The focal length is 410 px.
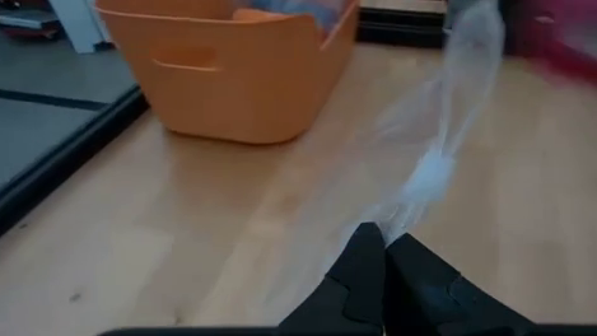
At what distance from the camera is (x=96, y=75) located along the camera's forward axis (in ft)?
7.513

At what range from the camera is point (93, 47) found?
8.288 ft

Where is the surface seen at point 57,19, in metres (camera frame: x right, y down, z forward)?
(-1.428, -0.887, 2.619)

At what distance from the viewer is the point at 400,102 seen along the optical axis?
415 millimetres

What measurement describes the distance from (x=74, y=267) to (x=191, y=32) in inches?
7.05

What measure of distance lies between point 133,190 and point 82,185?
4.5 centimetres

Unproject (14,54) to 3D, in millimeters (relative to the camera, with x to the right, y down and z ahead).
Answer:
(-1643, -664, 2577)

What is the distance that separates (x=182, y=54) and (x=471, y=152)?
0.249 meters

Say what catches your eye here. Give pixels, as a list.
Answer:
- thin clear plastic bag [442, 130]

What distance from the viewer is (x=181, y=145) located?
0.388 meters

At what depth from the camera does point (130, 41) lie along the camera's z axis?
329 millimetres

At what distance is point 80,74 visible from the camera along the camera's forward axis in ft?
7.596

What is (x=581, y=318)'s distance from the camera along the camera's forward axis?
0.222 meters

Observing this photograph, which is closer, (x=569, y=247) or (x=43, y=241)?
(x=569, y=247)

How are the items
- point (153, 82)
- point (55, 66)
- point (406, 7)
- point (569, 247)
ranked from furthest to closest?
point (55, 66), point (406, 7), point (153, 82), point (569, 247)

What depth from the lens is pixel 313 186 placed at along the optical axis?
13.00 inches

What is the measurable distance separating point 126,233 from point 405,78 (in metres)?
0.320

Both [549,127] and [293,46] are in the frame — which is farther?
[549,127]
